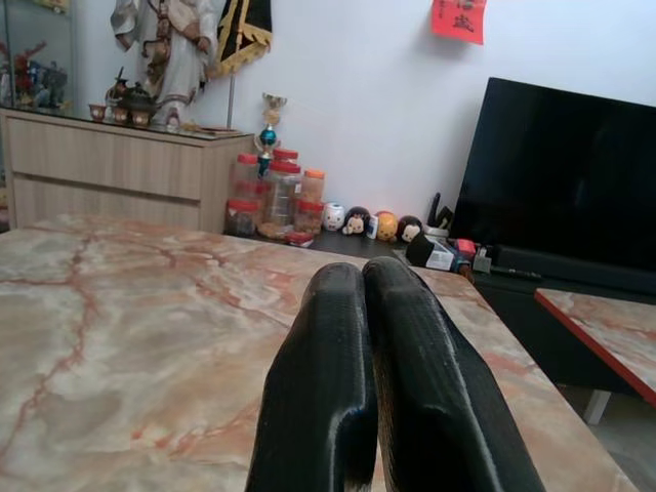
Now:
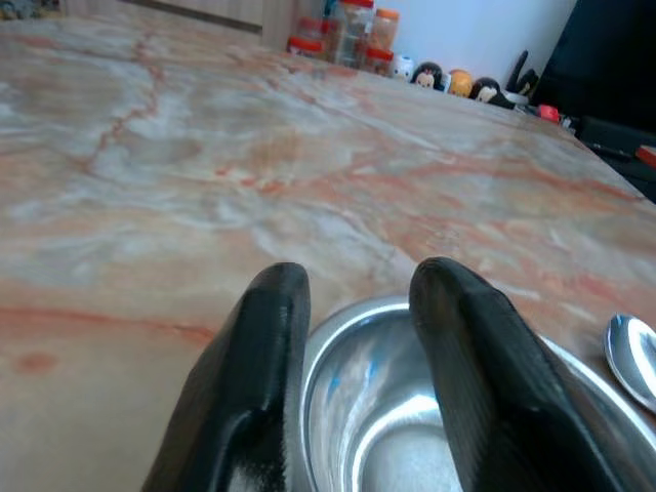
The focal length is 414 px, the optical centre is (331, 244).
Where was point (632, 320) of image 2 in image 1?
out of view
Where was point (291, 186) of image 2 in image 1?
[204, 437]
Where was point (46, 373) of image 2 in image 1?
out of view
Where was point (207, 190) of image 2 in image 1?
[121, 465]
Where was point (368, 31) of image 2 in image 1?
[298, 190]
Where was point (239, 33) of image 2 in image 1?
[178, 207]
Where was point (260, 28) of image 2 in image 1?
[199, 201]
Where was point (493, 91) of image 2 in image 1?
[416, 228]
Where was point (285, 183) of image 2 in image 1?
[198, 436]
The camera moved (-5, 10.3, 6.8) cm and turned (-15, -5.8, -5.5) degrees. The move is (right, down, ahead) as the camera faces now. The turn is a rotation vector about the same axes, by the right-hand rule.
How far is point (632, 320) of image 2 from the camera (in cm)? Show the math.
Match in image 1: out of view, so can't triangulate
Depth ≈ 22.0 cm
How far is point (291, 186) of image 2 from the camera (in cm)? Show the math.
Match in image 1: (204, 437)
Lens distortion: small
With the camera's turn undone = (204, 437) rotated by (15, 5.8, 5.5) degrees = (245, 304)
Parallax in y = 304 − 186 = 118 px
Pixels from centre = 304 − 244 = 60 px
Depth = (focal length × move down − pixels from centre × move ahead) ÷ parallax = (414 × 10.3 − 60 × 6.8) ÷ 118 = (4264.2 − 408) ÷ 118 = 3856.2 ÷ 118 = 32.7 cm
